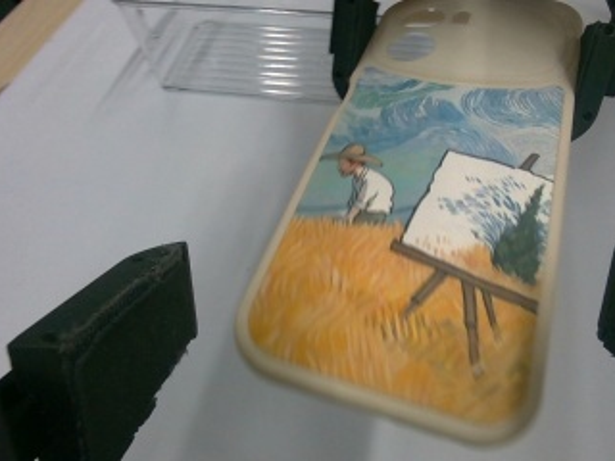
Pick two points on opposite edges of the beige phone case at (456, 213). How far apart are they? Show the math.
True size ≈ 7.7 cm
Edge pixels: (299, 190), (559, 228)
Apparent size = √((559 − 299)² + (228 − 190)²) = 263 px
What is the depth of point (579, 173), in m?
0.284
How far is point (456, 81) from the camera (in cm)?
14.8
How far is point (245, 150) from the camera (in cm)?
29.5
